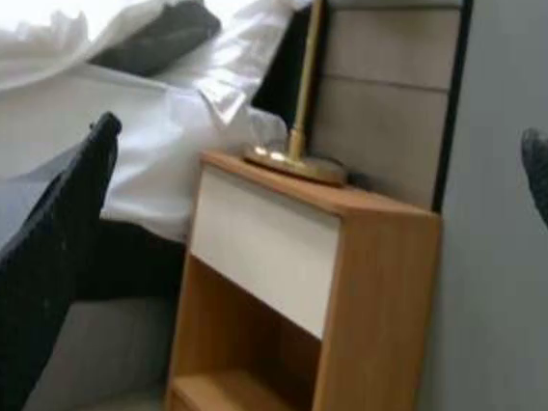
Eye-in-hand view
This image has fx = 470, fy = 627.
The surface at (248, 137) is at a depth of 41.4 inches.
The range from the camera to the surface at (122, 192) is 34.8 inches.
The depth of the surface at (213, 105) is 38.8 inches.
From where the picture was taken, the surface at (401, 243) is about 32.0 inches away.
